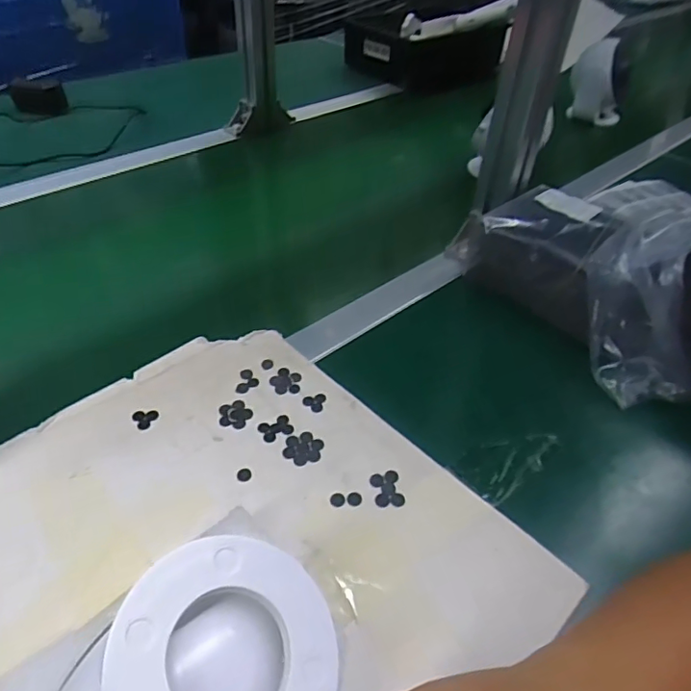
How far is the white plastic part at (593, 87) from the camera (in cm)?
94.5
